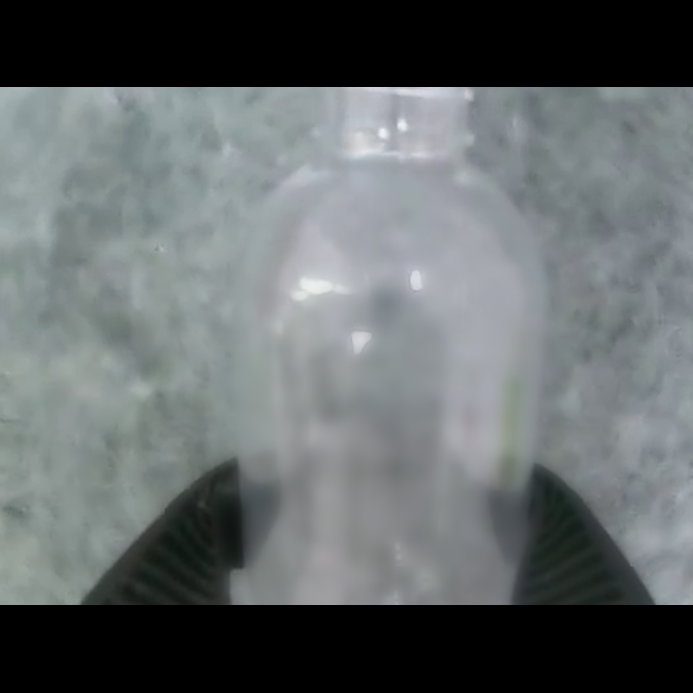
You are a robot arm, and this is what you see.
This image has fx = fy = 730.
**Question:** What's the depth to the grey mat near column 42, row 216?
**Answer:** roughly 13 cm

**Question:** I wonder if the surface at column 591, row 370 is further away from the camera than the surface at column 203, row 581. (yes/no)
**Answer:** yes

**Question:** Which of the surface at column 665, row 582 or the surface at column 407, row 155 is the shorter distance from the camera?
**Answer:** the surface at column 407, row 155

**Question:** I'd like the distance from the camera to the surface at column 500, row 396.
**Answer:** roughly 13 cm

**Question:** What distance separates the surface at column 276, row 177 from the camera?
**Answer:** roughly 13 cm

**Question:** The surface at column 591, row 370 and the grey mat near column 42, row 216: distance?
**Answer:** roughly 11 cm

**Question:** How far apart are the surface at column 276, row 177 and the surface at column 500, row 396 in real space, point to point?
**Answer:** roughly 6 cm

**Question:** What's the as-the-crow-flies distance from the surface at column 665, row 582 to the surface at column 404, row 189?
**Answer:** roughly 10 cm

